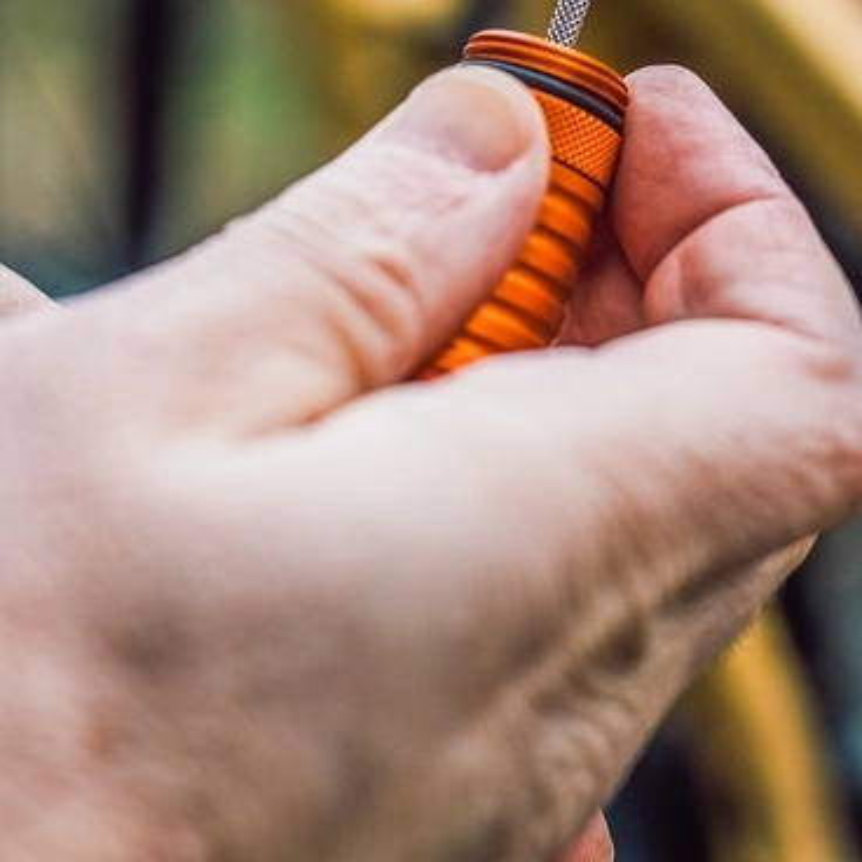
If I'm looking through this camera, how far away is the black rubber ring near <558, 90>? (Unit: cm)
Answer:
28.8 cm
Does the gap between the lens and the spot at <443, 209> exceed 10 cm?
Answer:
yes
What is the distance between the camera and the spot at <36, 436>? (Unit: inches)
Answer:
10.0 in
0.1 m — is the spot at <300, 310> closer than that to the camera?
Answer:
no
